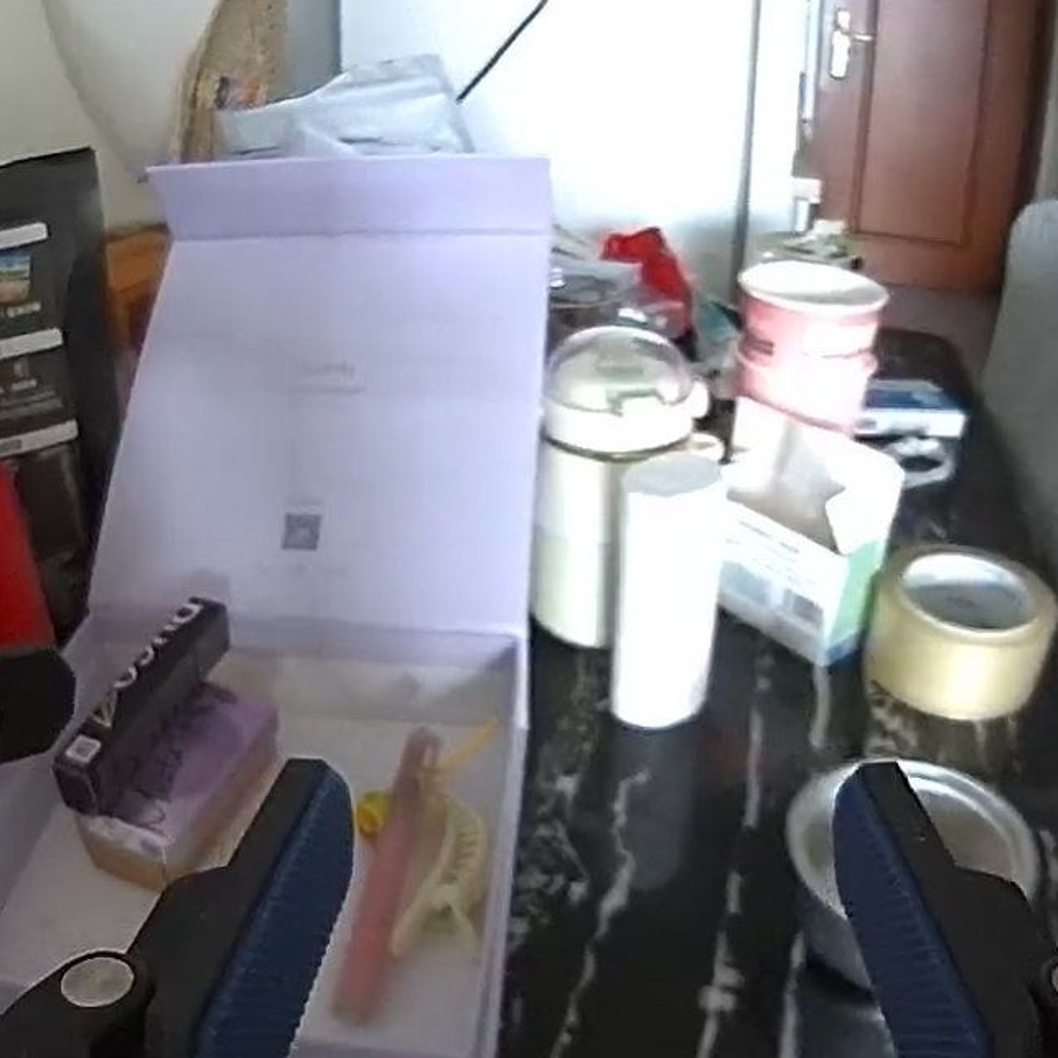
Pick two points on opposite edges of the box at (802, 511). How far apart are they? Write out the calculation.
True span ≈ 11.8 cm
Edge pixels: (771, 636), (824, 428)
Span in pixels = √((824 − 771)² + (636 − 428)²) = 215 px
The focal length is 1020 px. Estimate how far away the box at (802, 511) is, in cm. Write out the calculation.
Distance = focal length × true span / span in pixels = 1020 × 11.8 / 215 = 56.0 cm
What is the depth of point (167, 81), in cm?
82.9
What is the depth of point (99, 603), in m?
0.464
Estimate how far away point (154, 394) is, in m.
0.504
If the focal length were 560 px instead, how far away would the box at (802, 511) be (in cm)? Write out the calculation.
Distance = focal length × true span / span in pixels = 560 × 11.8 / 215 = 30.7 cm
